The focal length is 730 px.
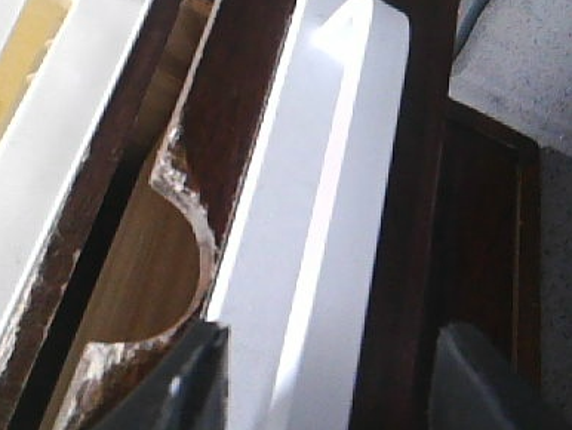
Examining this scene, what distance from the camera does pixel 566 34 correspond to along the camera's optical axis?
0.391 meters

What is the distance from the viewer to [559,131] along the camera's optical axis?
36.6 cm

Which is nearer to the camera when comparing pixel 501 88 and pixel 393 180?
pixel 393 180

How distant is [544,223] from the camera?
0.352 m

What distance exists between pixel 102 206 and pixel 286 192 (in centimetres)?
11.1

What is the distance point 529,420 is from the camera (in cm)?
8.4

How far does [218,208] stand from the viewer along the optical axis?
18.0 centimetres

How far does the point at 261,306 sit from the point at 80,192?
122mm

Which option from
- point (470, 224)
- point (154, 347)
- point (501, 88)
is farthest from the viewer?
point (501, 88)

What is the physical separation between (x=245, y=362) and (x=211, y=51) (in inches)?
3.33

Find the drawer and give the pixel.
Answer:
[344, 5]

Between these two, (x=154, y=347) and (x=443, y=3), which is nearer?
(x=154, y=347)

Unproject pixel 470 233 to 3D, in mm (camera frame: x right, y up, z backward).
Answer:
(84, -8, -330)

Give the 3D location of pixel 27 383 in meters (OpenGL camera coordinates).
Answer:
(-0.080, -0.052, -0.239)

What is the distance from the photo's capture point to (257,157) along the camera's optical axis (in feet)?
0.598

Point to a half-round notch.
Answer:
(174, 212)

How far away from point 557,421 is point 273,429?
60 mm

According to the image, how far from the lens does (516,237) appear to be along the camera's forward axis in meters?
0.340

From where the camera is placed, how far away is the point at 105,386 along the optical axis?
15.4cm
